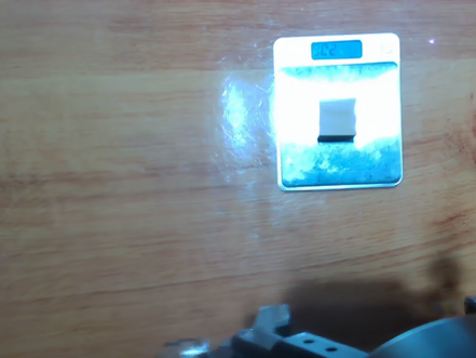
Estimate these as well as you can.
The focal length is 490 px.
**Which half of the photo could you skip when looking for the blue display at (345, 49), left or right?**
Left.

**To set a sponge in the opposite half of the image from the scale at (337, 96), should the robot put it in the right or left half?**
Left.

